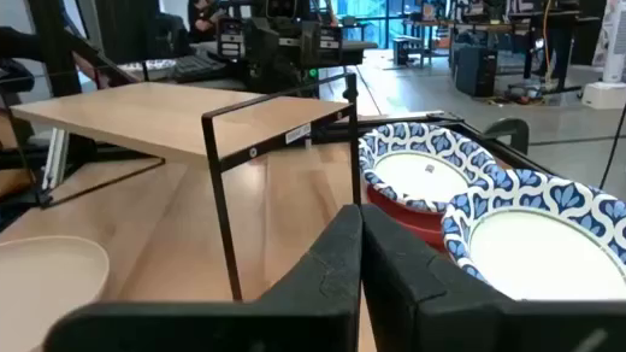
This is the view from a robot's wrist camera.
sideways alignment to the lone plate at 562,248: 207 mm right.
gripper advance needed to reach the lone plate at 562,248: 207 mm.
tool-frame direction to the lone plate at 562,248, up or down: Down.
